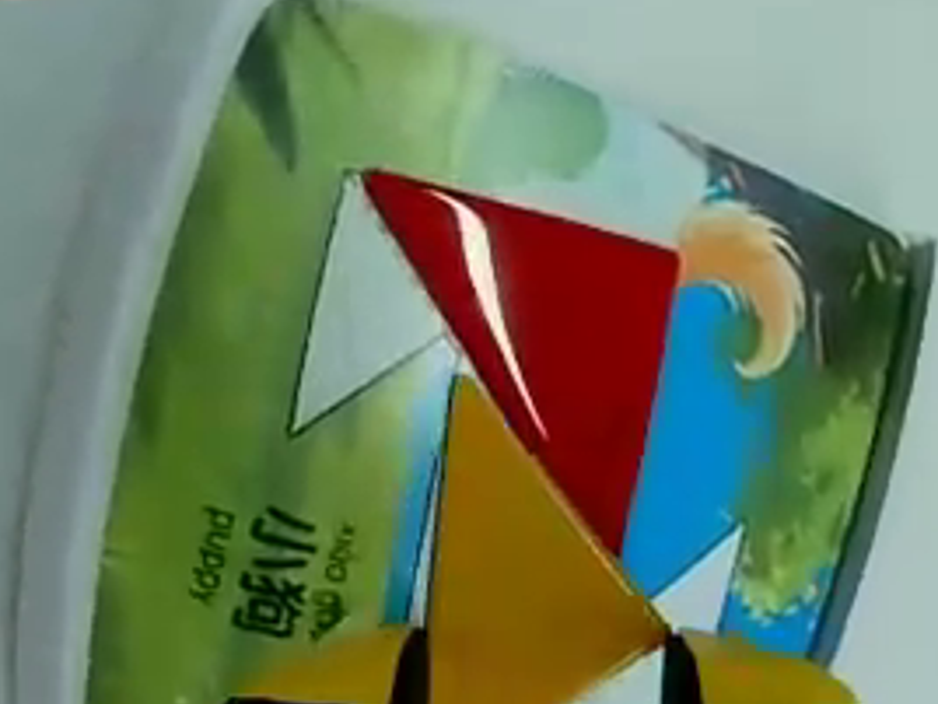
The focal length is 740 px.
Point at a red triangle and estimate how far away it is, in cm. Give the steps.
Pixel: (551, 302)
Edges: (476, 374), (670, 249)
Size in the image = √((670 − 476)² + (374 − 249)²) = 231 px
Physical size ≈ 4.4 cm
Distance = focal length × physical size / size in the image = 740 × 4.4 / 231 = 14.1 cm
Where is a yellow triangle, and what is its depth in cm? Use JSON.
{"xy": [537, 618], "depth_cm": 11.8}
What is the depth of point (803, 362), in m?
0.150
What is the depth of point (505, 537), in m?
0.121
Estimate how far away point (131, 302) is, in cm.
10.5
